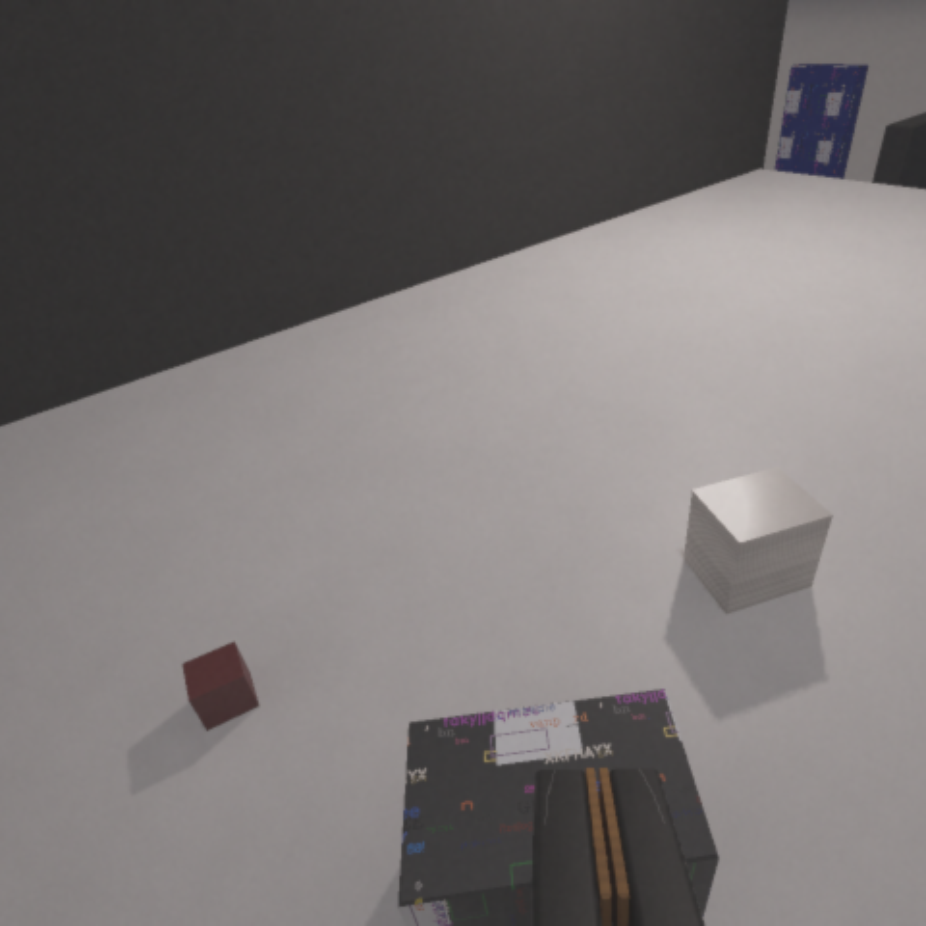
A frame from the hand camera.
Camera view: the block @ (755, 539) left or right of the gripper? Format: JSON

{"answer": "right"}

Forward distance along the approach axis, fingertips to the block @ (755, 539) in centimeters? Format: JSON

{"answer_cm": 15.4}

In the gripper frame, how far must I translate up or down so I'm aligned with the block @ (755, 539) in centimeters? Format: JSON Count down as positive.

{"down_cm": -1.4}

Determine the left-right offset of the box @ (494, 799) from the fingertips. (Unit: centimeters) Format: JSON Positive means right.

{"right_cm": -2.4}

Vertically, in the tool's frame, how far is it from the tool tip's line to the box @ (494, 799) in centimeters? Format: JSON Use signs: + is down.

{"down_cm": 3.6}

